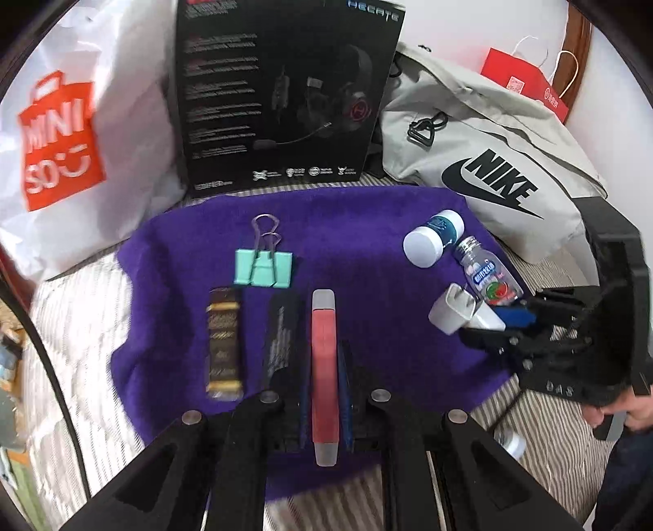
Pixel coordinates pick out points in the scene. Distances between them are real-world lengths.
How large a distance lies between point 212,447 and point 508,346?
0.18 m

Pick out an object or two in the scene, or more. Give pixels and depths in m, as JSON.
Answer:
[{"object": "black stick", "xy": [282, 338], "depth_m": 0.156}, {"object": "purple towel", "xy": [367, 228], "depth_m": 0.242}, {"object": "mint binder clip", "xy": [263, 267], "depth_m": 0.183}, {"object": "brown-gold bar", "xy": [223, 343], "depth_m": 0.149}]

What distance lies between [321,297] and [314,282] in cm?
6.9

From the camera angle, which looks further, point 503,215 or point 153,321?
point 503,215

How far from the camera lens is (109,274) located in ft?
0.58

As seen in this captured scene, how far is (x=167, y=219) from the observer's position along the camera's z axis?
0.18 metres

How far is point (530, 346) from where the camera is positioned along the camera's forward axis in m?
0.12

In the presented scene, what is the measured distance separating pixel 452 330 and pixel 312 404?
137 millimetres

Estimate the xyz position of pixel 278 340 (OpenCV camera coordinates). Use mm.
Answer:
(-28, 36, 155)

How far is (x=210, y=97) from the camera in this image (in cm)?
16.1

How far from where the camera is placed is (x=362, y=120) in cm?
23.1

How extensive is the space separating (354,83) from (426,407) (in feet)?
0.96

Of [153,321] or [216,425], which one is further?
[153,321]

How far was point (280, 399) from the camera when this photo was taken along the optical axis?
0.251 ft

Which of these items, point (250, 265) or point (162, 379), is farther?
point (250, 265)

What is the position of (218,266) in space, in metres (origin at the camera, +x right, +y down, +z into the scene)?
(-0.083, -0.013, 0.188)

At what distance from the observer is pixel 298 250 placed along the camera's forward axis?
21.4 cm

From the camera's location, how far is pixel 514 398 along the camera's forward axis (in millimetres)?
161
